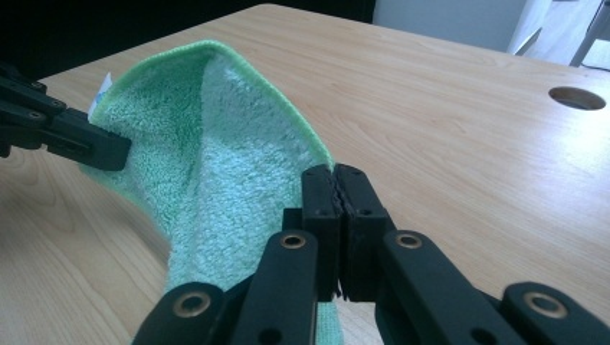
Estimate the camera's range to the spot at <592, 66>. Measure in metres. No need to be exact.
1.57 m
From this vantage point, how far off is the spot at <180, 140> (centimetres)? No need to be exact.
19 cm
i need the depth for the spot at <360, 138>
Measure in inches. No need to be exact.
11 in
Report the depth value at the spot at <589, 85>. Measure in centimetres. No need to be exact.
35 cm
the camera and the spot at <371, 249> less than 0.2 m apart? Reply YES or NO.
YES
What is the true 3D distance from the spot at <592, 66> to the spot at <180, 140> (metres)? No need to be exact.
2.12 m
